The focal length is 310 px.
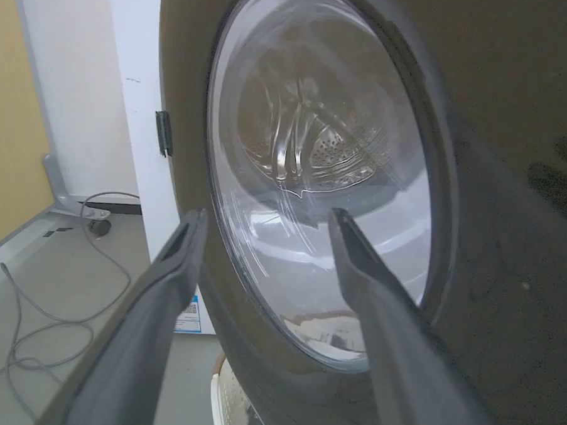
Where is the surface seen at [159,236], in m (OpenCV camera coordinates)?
(-0.215, 0.042, 0.527)

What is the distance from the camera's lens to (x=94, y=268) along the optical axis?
2.823 ft

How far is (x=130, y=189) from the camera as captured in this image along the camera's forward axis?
105.7 centimetres

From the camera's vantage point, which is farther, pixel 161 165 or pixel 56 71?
pixel 56 71

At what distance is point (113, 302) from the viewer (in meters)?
0.741

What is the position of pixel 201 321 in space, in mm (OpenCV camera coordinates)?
(-171, 225, 636)

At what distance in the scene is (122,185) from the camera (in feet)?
3.449

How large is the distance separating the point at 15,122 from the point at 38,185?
0.671 feet

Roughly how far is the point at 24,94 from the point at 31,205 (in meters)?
0.334

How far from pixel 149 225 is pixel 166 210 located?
4.7cm

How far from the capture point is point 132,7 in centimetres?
36.0

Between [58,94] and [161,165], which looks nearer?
[161,165]

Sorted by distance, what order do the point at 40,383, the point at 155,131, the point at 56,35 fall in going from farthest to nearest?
1. the point at 56,35
2. the point at 40,383
3. the point at 155,131

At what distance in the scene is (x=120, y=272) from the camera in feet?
2.772

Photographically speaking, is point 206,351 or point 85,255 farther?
point 85,255

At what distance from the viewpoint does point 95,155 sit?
99.6 cm

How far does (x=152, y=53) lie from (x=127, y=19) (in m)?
0.049

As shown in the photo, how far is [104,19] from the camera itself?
788 millimetres

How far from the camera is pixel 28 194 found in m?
0.890

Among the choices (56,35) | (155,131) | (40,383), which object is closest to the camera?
(155,131)

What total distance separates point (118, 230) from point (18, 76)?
0.533 meters

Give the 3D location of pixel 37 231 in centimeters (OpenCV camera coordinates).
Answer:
(-80.5, 6.3, 96.0)

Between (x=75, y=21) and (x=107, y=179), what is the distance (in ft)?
1.607
